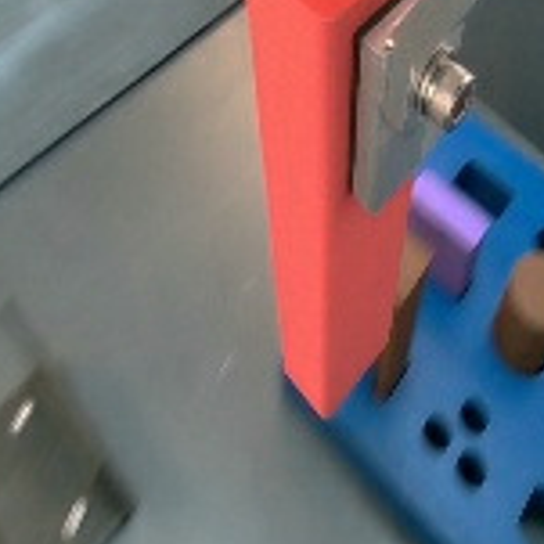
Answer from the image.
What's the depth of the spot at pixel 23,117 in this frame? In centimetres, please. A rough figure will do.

The camera is 53 centimetres from the spot at pixel 23,117.

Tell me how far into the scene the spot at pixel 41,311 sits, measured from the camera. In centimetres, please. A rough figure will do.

Its depth is about 48 centimetres.

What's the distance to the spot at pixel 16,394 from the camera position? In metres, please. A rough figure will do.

Roughly 0.44 metres from the viewpoint.

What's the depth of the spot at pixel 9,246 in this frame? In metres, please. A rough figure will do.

The depth is 0.50 metres.

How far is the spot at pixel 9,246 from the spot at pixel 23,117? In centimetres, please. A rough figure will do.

I'd say 9 centimetres.

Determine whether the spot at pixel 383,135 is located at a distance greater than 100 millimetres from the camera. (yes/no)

Yes

